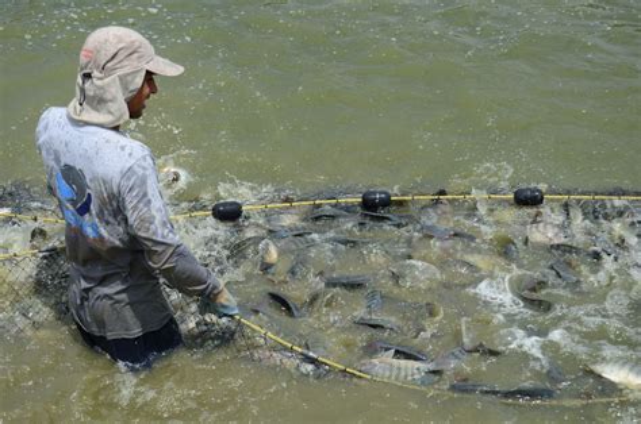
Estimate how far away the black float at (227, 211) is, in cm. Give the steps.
Opposite edges: (211, 210), (243, 211)
True size ≈ 29.7 cm
Apparent size = √((243 - 211)² + (211 - 210)²) = 32 px
Focal length ≈ 670 px
Distance from the camera = focal length · true size / apparent size = 670 · 29.7 / 32 = 621.8 cm
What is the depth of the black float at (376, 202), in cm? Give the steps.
Opposite edges: (361, 201), (392, 201)
True size ≈ 29.8 cm
Apparent size = 392 - 361 = 31 px
Distance from the camera = focal length · true size / apparent size = 670 · 29.8 / 31 = 644.1 cm
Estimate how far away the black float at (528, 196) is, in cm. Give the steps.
Opposite edges: (513, 196), (544, 196)
True size ≈ 29.7 cm
Apparent size = 544 - 513 = 31 px
Distance from the camera = focal length · true size / apparent size = 670 · 29.7 / 31 = 641.9 cm
